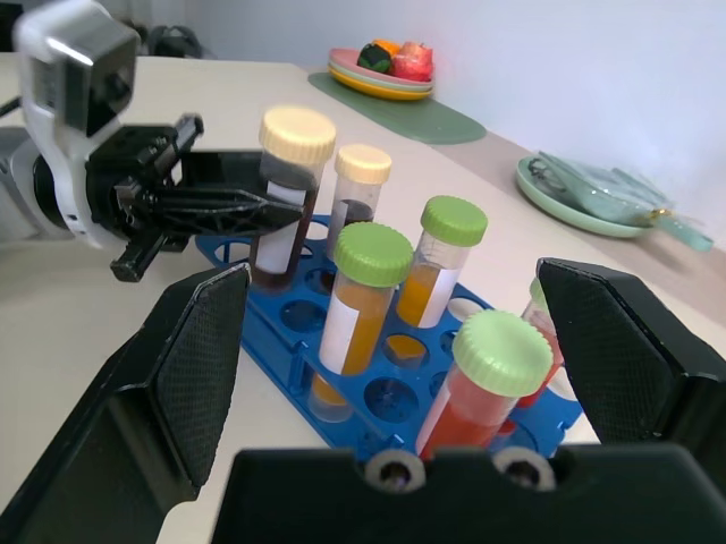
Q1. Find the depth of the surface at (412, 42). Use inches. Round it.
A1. 33 inches.

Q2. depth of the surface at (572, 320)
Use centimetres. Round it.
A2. 9 centimetres.

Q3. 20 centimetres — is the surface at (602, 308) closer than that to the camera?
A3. Yes.

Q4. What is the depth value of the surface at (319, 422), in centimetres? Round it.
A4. 25 centimetres.

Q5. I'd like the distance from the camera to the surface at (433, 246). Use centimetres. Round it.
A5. 25 centimetres.

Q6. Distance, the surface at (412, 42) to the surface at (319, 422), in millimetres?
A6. 804 millimetres.

